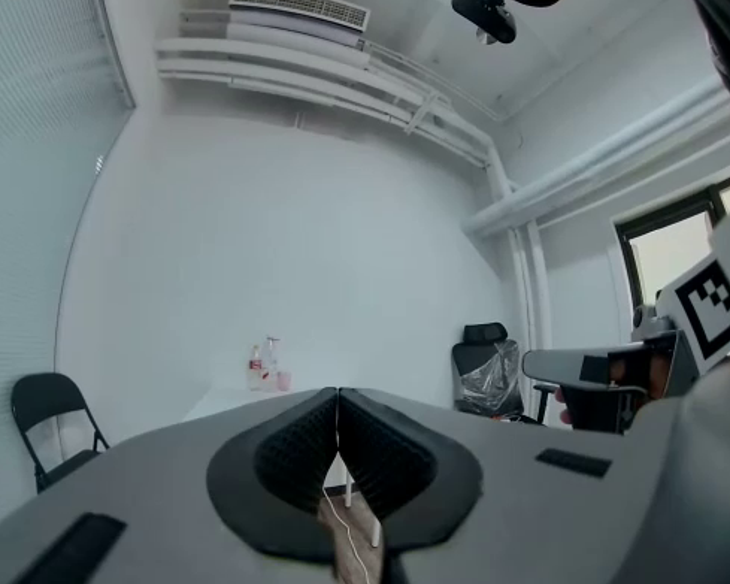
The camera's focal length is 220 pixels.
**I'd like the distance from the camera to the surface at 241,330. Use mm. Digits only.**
1119

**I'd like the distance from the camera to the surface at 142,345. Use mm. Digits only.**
856

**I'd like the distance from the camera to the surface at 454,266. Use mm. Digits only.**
1921

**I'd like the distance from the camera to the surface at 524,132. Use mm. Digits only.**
1790

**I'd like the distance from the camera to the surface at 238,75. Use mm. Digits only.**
1019

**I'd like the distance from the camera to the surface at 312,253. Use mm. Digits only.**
1379

